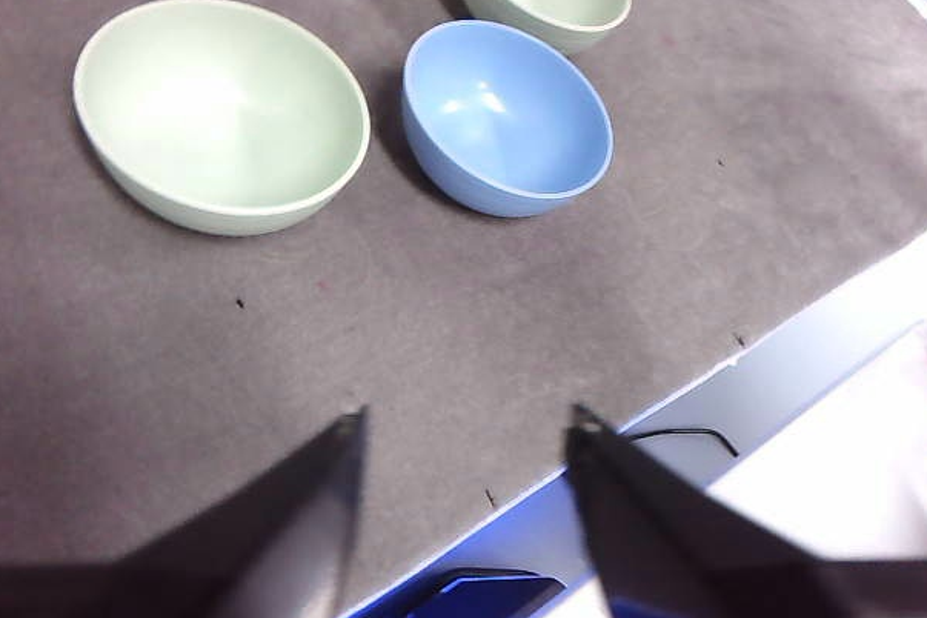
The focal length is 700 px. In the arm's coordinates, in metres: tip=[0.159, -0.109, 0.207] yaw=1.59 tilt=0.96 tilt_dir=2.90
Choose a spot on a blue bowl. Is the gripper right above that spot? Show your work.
Blue bowl: pixel (506, 122)
Going straight down, the gripper lands at: (302, 598)
Gap right in the picture: about 0.101 m
Gap up in the picture: about 0.307 m
Picture right, in the arm's axes = (cos(yaw), sin(yaw)) = (cos(1.59), sin(1.59)) = (-0.019, 1.000)
Picture up, in the arm's axes = (-sin(yaw), cos(yaw)) = (-1.000, -0.019)
Move = gap right * picture right + gap up * picture up = 0.101 * (-0.019, 1.000) + 0.307 * (-1.000, -0.019) = (-0.309, 0.095) m
Target = tip + move = (0.159, -0.109) + (-0.309, 0.095) = (-0.150, -0.014) m
Distance to move = sqrt((-0.309)^2 + 0.095^2) = 0.323 m
Lined up (within 0.02 m)? 0.323 >= 0.02, so no
